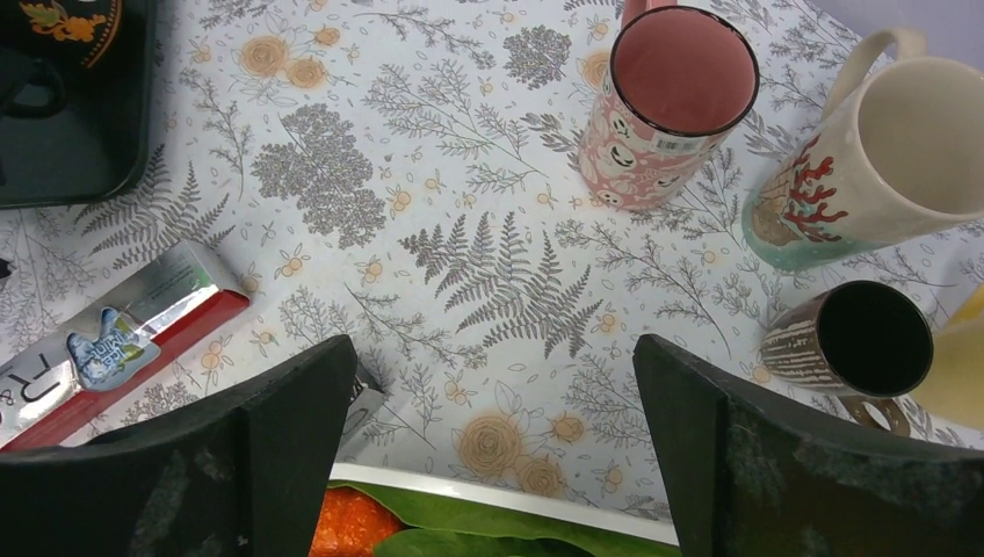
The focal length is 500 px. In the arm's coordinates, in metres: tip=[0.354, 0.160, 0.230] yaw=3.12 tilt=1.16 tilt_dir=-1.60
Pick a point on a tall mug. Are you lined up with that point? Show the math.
Tall mug: at (948, 393)
Where the gripper would land if lowered vertically: (491, 396)
Error right in the picture ≈ 0.297 m
Error up in the picture ≈ -0.002 m
Picture right, in the arm's axes = (cos(yaw), sin(yaw)) = (cos(3.12), sin(3.12)) = (-1.000, 0.022)
Picture up, in the arm's axes = (-sin(yaw), cos(yaw)) = (-0.022, -1.000)
Move = error right · picture right + error up · picture up = 0.297 · (-1.000, 0.022) + (-0.002) · (-0.022, -1.000) = (-0.297, 0.009) m
Target = tip + move = (0.354, 0.160) + (-0.297, 0.009) = (0.057, 0.169) m
Length of the move = √((-0.297)² + 0.009²) = 0.297 m
Lined up (within 0.02 m)? 0.297 ≥ 0.02, so no
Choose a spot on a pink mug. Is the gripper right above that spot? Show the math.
Pink mug: at (678, 93)
Where the gripper would land if lowered vertically: (491, 396)
Error right in the picture ≈ 0.126 m
Error up in the picture ≈ 0.195 m
Picture right, in the arm's axes = (cos(yaw), sin(yaw)) = (cos(3.12), sin(3.12)) = (-1.000, 0.022)
Picture up, in the arm's axes = (-sin(yaw), cos(yaw)) = (-0.022, -1.000)
Move = error right · picture right + error up · picture up = 0.126 · (-1.000, 0.022) + 0.195 · (-0.022, -1.000) = (-0.130, -0.192) m
Target = tip + move = (0.354, 0.160) + (-0.130, -0.192) = (0.224, -0.032) m
Length of the move = √((-0.130)² + (-0.192)²) = 0.232 m
Lined up (within 0.02 m)? 0.232 ≥ 0.02, so no
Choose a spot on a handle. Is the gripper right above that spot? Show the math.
Handle: at (906, 37)
Where the gripper would land if lowered vertically: (491, 396)
Error right in the picture ≈ 0.237 m
Error up in the picture ≈ 0.190 m
Picture right, in the arm's axes = (cos(yaw), sin(yaw)) = (cos(3.12), sin(3.12)) = (-1.000, 0.022)
Picture up, in the arm's axes = (-sin(yaw), cos(yaw)) = (-0.022, -1.000)
Move = error right · picture right + error up · picture up = 0.237 · (-1.000, 0.022) + 0.190 · (-0.022, -1.000) = (-0.241, -0.185) m
Target = tip + move = (0.354, 0.160) + (-0.241, -0.185) = (0.113, -0.025) m
Length of the move = √((-0.241)² + (-0.185)²) = 0.304 m
Lined up (within 0.02 m)? 0.304 ≥ 0.02, so no
